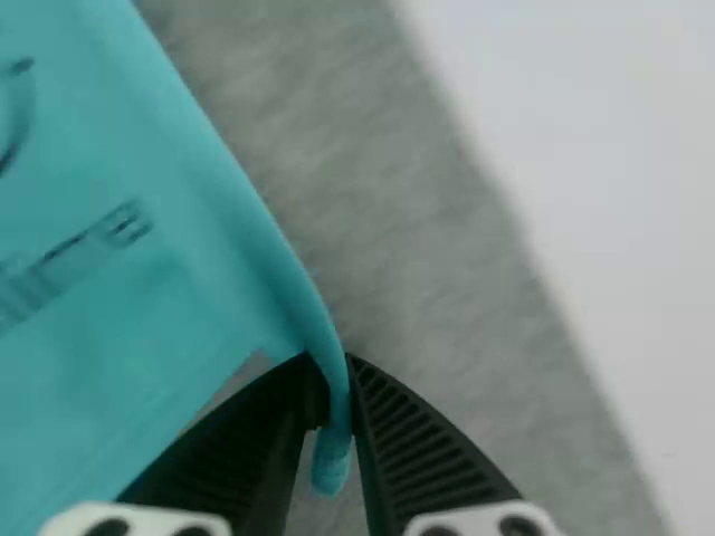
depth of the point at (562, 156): 11.4 in.
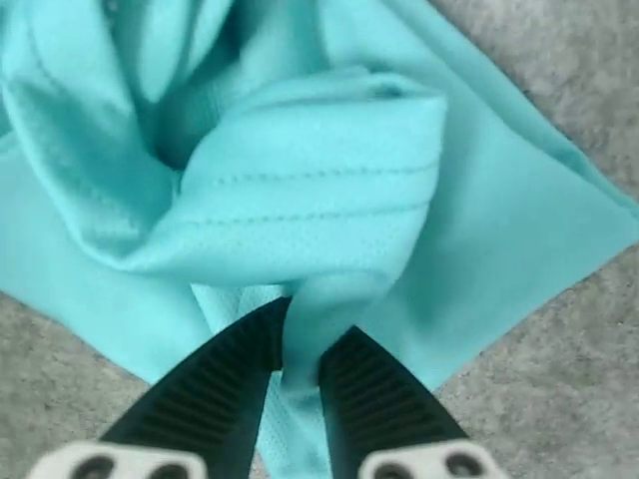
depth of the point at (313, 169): 3.8 in.
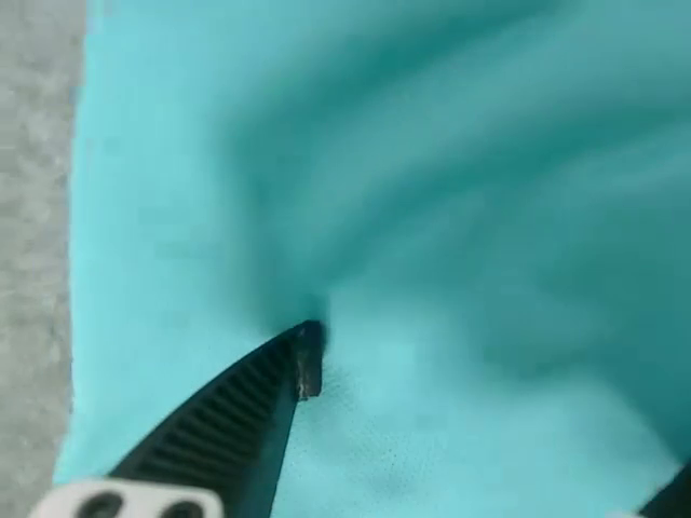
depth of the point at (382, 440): 5.1 in.
